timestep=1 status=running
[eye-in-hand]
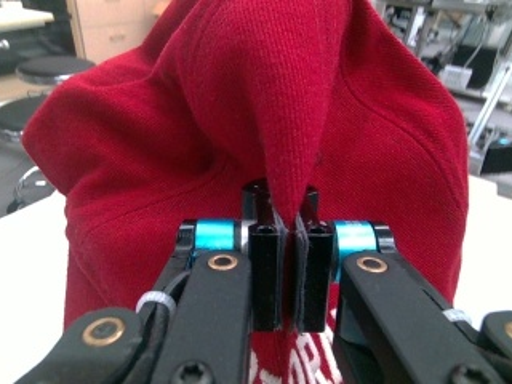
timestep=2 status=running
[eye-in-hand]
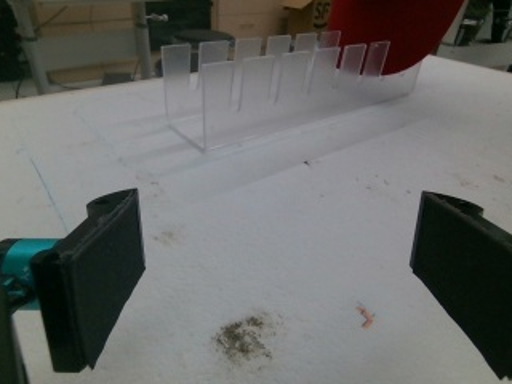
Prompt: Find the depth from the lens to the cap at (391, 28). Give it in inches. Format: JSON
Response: {"value_in": 13.9}

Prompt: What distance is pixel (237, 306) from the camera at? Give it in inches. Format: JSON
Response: {"value_in": 6.2}

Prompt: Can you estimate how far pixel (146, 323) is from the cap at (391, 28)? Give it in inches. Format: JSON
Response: {"value_in": 13.9}

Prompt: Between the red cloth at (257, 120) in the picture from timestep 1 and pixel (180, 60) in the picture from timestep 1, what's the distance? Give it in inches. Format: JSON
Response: {"value_in": 1.5}

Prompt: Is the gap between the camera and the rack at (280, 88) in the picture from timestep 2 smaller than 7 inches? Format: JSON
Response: {"value": false}

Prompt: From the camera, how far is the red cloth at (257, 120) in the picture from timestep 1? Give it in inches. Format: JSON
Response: {"value_in": 3.9}

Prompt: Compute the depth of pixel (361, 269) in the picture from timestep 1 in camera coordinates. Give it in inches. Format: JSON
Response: {"value_in": 2.8}

